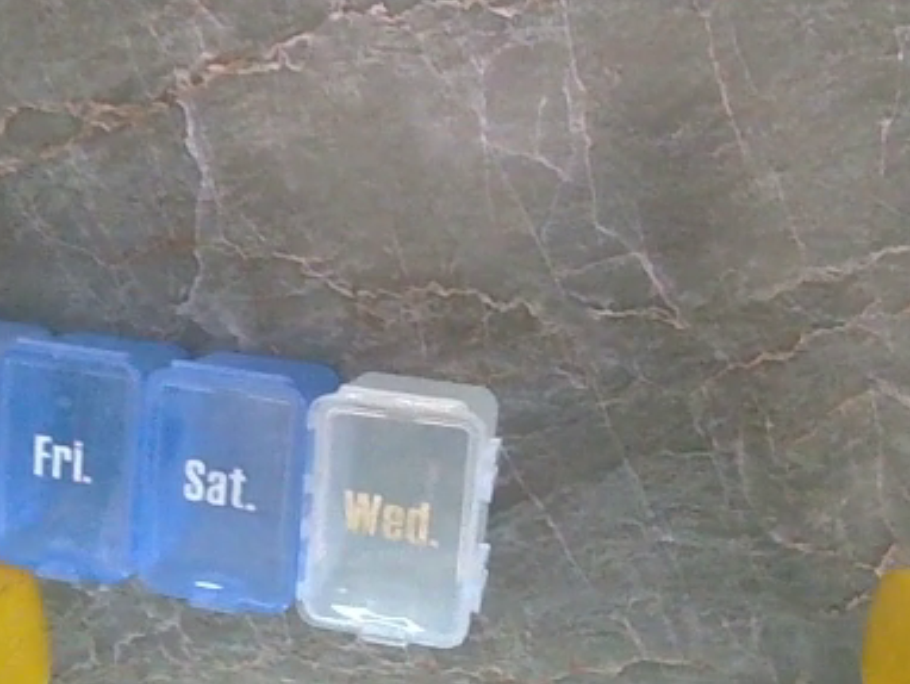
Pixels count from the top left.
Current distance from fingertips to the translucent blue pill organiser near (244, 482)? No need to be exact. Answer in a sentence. From the fingertips, the distance to the translucent blue pill organiser near (244, 482) comes to 7 centimetres.
